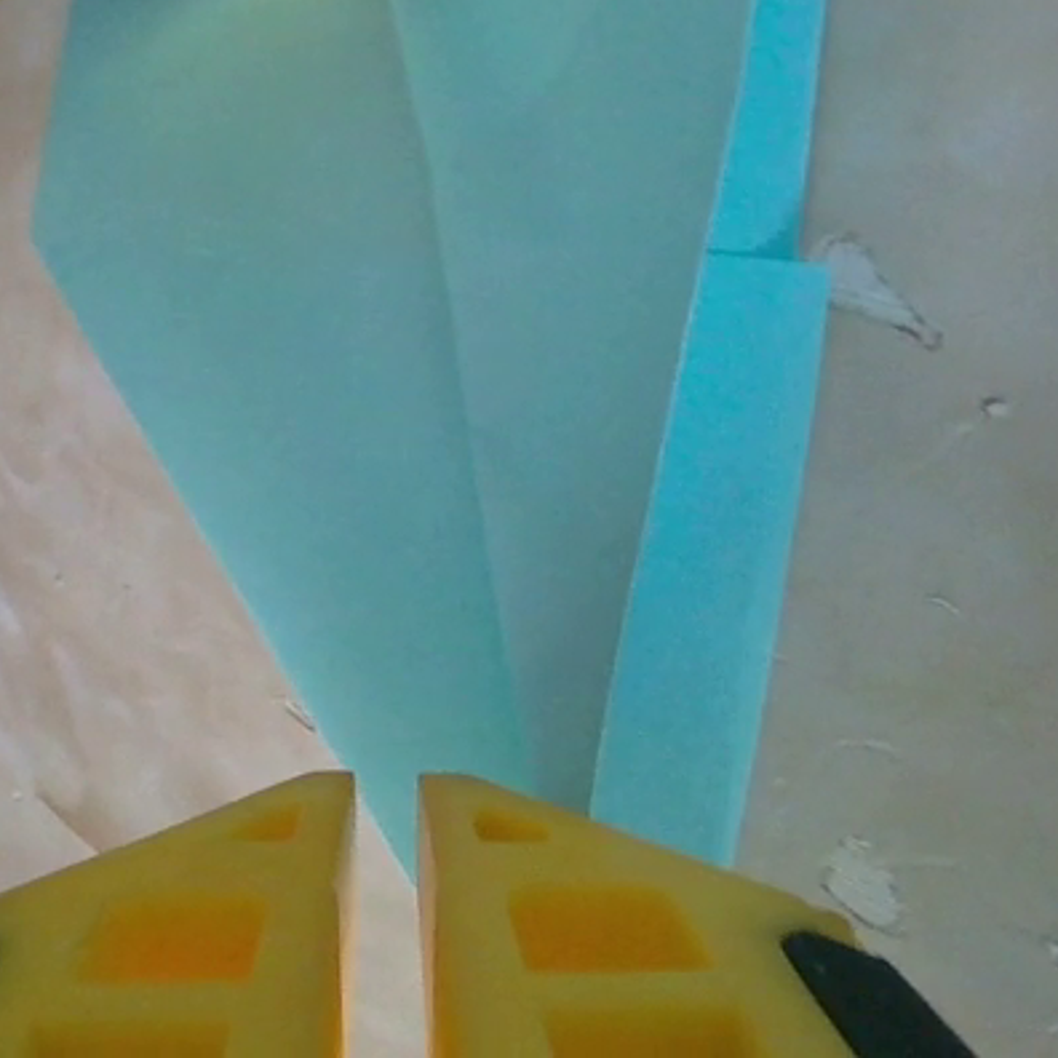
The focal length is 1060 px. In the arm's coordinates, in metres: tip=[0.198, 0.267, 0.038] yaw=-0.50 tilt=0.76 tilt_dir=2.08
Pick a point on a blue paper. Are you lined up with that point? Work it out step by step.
Blue paper: at (693, 663)
Going straight down, the gripper lands at: (545, 735)
Error right in the image ≈ 0.016 m
Error up in the image ≈ 0.011 m
Image right, in the arm's axes = (cos(yaw), sin(yaw)) = (cos(-0.50), sin(-0.50)) = (0.878, -0.479)
Image up, in the arm's axes = (-sin(yaw), cos(yaw)) = (0.479, 0.878)
Move = error right * image right + error up * image up = 0.016 * (0.878, -0.479) + 0.011 * (0.479, 0.878) = (0.019, 0.002) m
Target = tip + move = (0.198, 0.267) + (0.019, 0.002) = (0.217, 0.269) m
Distance to move = sqrt(0.019^2 + 0.002^2) = 0.019 m
Lined up (within 0.02 m)? 0.019 < 0.02, so yes
